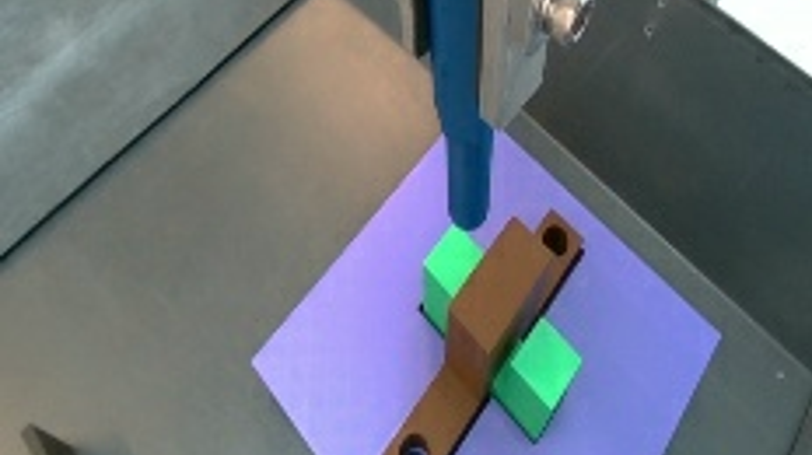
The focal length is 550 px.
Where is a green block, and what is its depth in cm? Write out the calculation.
Pixel: (540, 372)
Endpoints: (511, 414), (566, 341)
Size in the image = √((566 - 511)² + (414 - 341)²) = 91 px
Real size ≈ 5.4 cm
Distance = focal length · real size / size in the image = 550 · 5.4 / 91 = 32.6 cm
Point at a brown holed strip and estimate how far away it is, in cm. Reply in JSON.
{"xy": [519, 274], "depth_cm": 30.7}
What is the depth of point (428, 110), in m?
0.520
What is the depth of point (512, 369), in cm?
31.2
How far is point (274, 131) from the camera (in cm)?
50.8
